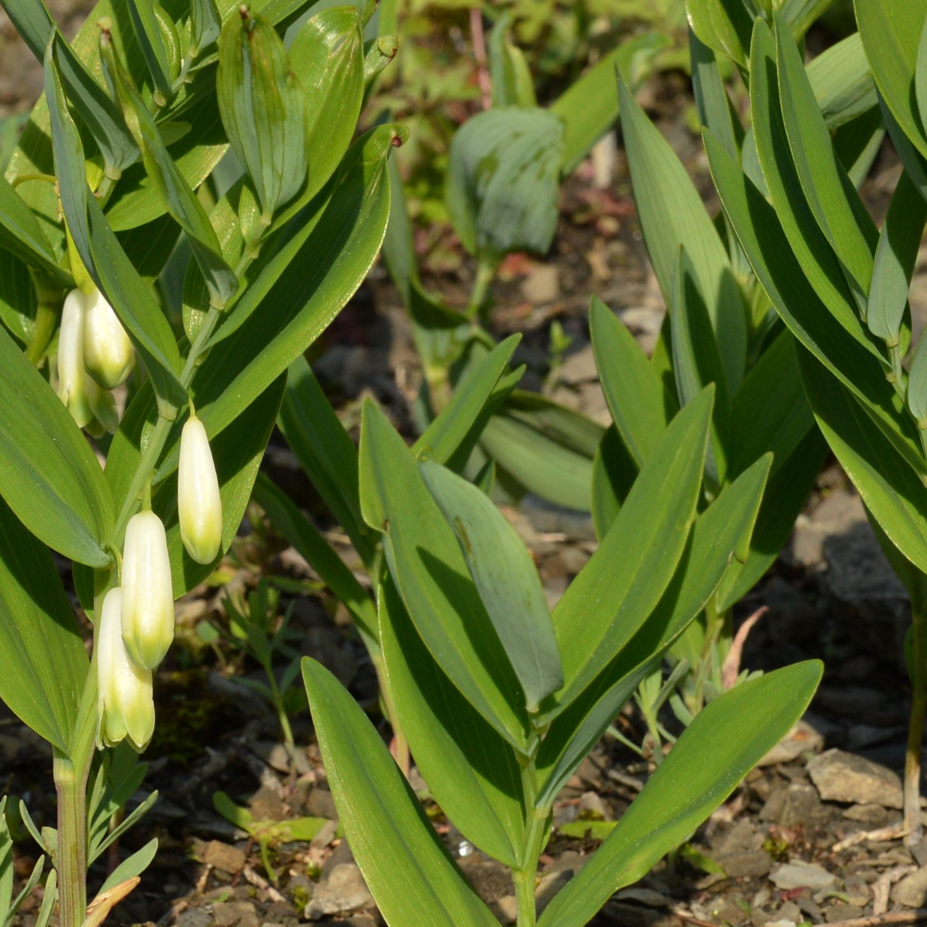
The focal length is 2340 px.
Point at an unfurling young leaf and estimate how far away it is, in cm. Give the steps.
Position in the image: (261, 109)
Endpoints: (243, 6), (280, 206)
Span in pixels = sqrt((280 - 243)**2 + (206 - 6)**2) = 203 px
Actual span ~ 2.8 cm
Depth = focal length * actual span / span in pixels = 2340 * 2.8 / 203 = 32.3 cm
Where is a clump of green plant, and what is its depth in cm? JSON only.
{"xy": [121, 284], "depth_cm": 32.8}
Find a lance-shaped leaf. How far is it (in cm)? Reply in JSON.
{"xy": [4, 586], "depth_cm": 36.0}
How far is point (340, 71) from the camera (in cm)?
33.2
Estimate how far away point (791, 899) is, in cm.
42.8
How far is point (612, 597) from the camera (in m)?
0.328
